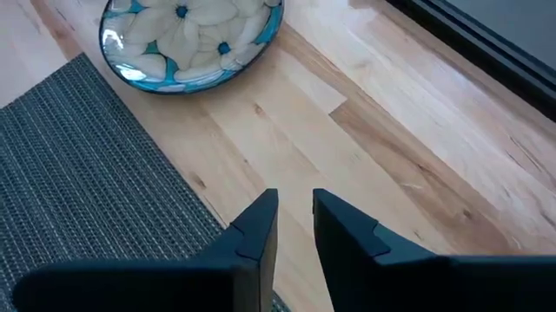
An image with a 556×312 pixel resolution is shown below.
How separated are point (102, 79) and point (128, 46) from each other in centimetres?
5.0

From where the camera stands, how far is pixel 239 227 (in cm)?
7.3

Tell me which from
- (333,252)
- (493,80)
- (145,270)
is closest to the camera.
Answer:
(145,270)

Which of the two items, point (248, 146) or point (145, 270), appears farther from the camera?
point (248, 146)

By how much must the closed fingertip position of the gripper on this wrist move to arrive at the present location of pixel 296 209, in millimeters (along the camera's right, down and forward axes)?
(9, 31, 150)

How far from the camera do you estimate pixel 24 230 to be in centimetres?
27.8

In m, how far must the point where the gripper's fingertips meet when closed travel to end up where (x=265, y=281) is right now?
0.046

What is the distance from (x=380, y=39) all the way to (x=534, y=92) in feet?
0.500

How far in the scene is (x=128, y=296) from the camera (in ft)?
0.114

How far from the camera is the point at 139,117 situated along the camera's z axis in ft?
1.011

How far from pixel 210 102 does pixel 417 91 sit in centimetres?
21.6

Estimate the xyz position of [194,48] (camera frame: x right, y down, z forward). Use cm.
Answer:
(-9.3, -12.2, 32.1)

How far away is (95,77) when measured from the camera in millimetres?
333

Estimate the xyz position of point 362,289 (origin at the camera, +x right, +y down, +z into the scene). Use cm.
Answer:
(2.0, 3.0, 6.3)

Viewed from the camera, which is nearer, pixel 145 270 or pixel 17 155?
pixel 145 270

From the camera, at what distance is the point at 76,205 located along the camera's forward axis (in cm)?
28.1

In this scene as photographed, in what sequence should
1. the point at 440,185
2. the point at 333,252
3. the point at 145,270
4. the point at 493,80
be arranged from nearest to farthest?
the point at 145,270
the point at 333,252
the point at 440,185
the point at 493,80

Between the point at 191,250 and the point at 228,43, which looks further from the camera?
the point at 228,43

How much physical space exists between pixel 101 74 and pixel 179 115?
0.396 ft

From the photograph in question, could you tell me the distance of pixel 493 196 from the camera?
0.246 meters

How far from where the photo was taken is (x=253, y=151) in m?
0.282

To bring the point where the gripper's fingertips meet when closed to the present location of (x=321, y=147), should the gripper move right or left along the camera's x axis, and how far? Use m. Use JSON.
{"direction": "right", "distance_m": 0.034}

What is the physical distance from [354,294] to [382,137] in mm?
229

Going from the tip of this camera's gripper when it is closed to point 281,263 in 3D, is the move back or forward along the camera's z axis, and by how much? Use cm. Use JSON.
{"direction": "forward", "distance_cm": 13.6}

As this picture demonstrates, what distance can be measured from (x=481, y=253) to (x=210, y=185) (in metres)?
0.244

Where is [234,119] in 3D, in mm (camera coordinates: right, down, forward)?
(-44, -38, 296)

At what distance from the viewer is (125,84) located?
12.81 inches
